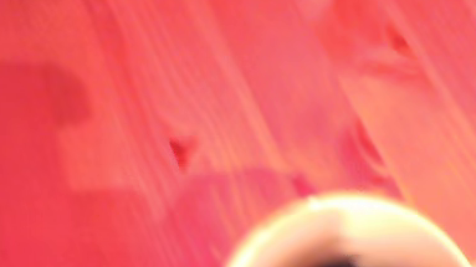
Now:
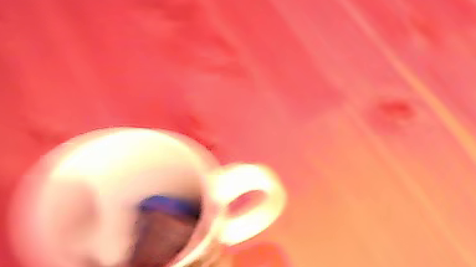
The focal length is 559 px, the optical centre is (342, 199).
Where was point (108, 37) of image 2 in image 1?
[257, 18]
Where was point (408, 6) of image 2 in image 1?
out of view
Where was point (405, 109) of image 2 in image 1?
out of view
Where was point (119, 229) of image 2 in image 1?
out of view
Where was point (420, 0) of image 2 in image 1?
out of view
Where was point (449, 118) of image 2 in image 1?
out of view
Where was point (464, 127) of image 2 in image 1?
out of view
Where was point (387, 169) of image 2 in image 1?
out of view
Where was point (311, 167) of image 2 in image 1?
out of view
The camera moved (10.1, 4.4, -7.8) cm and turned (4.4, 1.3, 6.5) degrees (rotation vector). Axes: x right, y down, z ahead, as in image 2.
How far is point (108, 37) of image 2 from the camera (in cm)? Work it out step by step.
Same point in image 1: (257, 18)
Lens distortion: small
With the camera's turn undone = (257, 18) rotated by (-4.4, -1.3, -6.5) degrees = (229, 75)
Shift in x = 229 - 108 = 121 px
Pixels from centre = 229 - 342 = -113 px
Depth = (focal length × move right - pixels from centre × move ahead) / shift = (559 × 10.1 - (-113) × (-7.8)) / 121 = (5645.9 - 881.4) / 121 = 4764.5 / 121 = 39.4 cm
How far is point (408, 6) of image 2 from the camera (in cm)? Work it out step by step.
Same point in image 1: out of view, so can't triangulate
Depth ≈ 43.0 cm
